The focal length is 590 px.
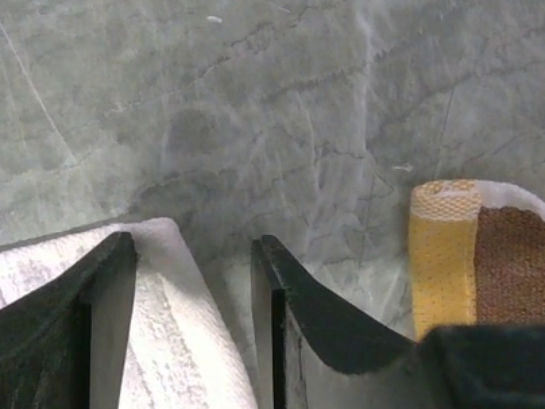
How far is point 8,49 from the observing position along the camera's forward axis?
0.432ft

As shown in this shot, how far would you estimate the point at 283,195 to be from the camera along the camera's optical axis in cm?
14.9

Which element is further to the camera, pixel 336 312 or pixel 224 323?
pixel 224 323

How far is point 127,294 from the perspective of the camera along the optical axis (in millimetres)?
140

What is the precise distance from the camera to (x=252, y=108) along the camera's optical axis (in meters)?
0.14

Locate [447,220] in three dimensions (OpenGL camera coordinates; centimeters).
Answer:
(4.1, -0.4, -14.5)

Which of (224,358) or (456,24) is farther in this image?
(224,358)

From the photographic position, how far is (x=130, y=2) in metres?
0.13

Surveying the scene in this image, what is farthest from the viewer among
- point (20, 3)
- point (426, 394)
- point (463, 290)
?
point (463, 290)

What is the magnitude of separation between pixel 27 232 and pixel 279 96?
0.07m

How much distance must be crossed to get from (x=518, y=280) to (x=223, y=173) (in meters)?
0.08

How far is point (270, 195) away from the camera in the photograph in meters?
0.15

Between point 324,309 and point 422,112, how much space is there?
6.8 cm

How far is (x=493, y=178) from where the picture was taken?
0.15 meters

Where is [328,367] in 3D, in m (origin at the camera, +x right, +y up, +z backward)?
(0.006, -0.018, -0.067)

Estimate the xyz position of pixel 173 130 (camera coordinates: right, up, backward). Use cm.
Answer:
(-2.5, 1.8, -14.1)

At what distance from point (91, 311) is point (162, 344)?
6.5cm

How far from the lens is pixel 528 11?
137 mm

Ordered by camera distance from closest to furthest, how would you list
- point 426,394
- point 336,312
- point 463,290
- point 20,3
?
point 426,394
point 336,312
point 20,3
point 463,290

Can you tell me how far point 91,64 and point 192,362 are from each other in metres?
0.09

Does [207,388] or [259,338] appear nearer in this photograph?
[259,338]

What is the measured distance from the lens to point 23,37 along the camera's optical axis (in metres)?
0.13

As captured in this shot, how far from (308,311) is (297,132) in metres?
0.06
